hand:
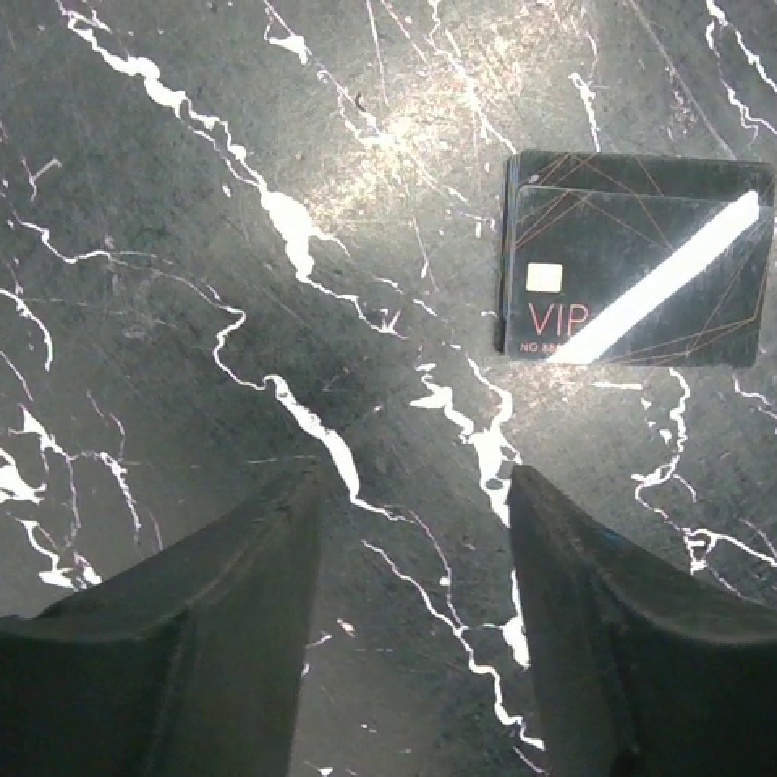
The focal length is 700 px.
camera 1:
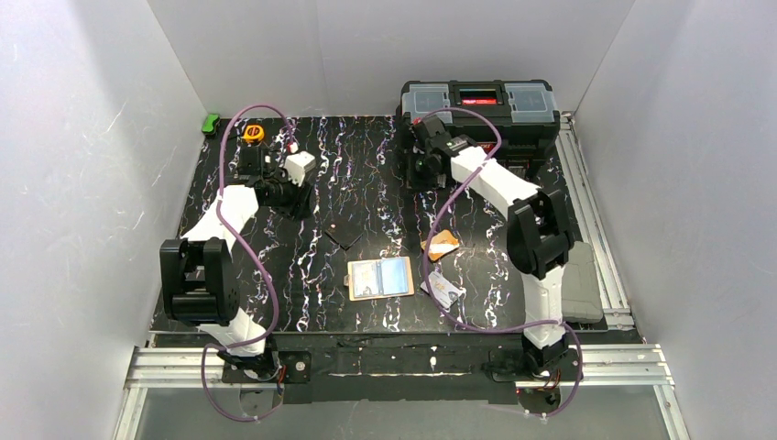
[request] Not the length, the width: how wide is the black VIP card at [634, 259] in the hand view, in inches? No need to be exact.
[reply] 3 in
